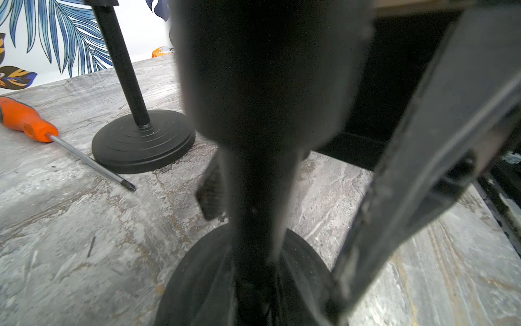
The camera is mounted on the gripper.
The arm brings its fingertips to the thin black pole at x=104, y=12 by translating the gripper 12.7 centimeters left, 11.8 centimeters up and 12.2 centimeters forward.
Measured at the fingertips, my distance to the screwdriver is 28.8 centimeters.
